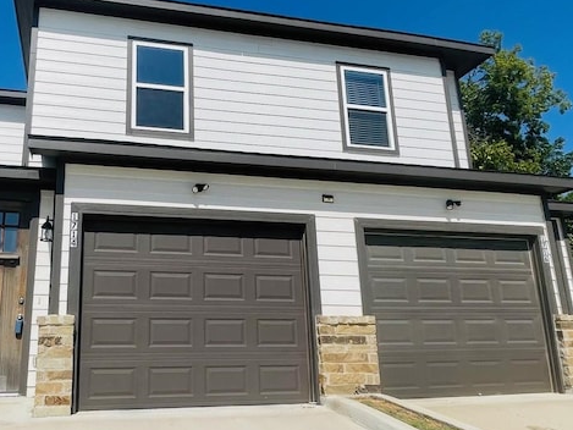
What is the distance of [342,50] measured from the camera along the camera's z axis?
27.8ft

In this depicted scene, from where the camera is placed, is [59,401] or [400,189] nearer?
[59,401]

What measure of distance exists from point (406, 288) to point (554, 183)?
10.0 feet

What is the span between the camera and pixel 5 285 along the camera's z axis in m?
6.24

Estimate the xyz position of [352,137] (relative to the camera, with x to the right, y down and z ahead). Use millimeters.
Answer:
(956, -1235, 8049)

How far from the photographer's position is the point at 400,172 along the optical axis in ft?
23.7

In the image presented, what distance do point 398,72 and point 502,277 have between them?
12.3 feet

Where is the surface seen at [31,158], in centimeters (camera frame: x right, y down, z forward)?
(-456, -102, 775)

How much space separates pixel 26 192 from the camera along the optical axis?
253 inches

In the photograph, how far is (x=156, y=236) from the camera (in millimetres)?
5752

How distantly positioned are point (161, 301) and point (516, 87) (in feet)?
71.5

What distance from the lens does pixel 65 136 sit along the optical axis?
618 centimetres

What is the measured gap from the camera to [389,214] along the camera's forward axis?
7.20 meters

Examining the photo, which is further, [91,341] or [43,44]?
[43,44]

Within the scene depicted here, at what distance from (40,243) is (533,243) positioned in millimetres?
7196

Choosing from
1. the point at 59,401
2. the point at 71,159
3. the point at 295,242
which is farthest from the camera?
the point at 295,242

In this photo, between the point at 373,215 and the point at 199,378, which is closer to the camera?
the point at 199,378

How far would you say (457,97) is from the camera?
924cm

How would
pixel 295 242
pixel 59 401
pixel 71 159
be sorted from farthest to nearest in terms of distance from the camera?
pixel 295 242 > pixel 71 159 > pixel 59 401

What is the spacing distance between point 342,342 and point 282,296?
3.03 feet

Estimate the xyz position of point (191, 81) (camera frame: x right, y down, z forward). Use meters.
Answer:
(-1.51, -2.05, 7.19)

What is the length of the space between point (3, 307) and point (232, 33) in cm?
553

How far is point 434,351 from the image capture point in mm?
6856
